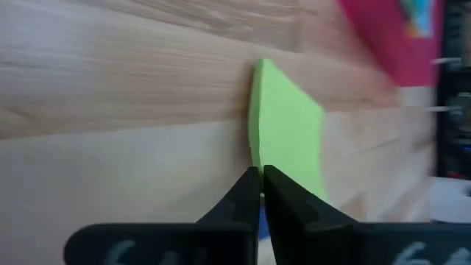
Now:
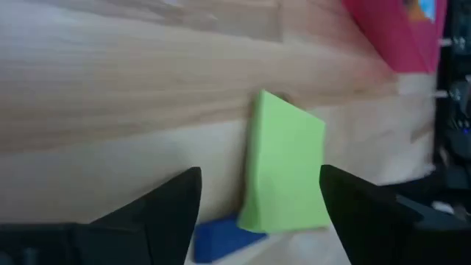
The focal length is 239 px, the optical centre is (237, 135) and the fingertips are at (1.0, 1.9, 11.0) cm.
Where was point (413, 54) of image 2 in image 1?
[413, 67]
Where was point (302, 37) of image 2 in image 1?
[316, 49]
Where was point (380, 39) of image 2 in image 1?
[383, 53]
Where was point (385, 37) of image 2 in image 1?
[389, 51]
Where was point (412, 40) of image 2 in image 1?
[413, 54]
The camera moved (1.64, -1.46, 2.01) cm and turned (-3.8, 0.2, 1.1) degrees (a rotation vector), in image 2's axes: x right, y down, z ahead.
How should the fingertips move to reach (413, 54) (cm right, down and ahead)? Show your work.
Same point in image 1: (413, 67)
Lens distortion: small
With the camera's turn undone = (413, 67) rotated by (3.8, -0.2, -1.1) degrees = (414, 46)
Disparity in y = 46 - 54 = -8 px, too small to triangulate
Depth by eye ≈ 25.8 cm
Right of the camera ≈ 19.3 cm
Down from the camera ≈ -8.9 cm
From the fingertips = (right, down, depth) - fingertips = (19.3, -8.9, 25.8) - (1.0, 1.9, 11.0) = (18.3, -10.8, 14.8) cm
Between the fingers? no
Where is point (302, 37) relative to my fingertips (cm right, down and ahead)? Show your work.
Same point in image 1: (316, 49)
Lens distortion: small
With the camera's turn undone = (316, 49) rotated by (3.8, -0.2, -1.1) degrees = (315, 29)
Disparity in x = 315 - 302 = 13 px
Pixels from centre = 315 - 237 = 78 px
Depth = (focal length * move right - pixels from centre * move ahead) / disparity = (239 * 1.64 - 78 * 2.01) / 13 = (391.96 - 156.78) / 13 = 235.18 / 13 = 18.1 cm
Right of the camera = (x - centre x) * depth / focal length = (302 - 237) * 18.1 / 239 = 4.9 cm
Down from the camera = (y - centre y) * depth / focal length = (37 - 135) * 18.1 / 239 = -7.4 cm
From the fingertips = (right, down, depth) - fingertips = (4.9, -7.4, 18.1) - (1.0, 1.9, 11.0) = (3.9, -9.3, 7.1) cm
Between the fingers? no
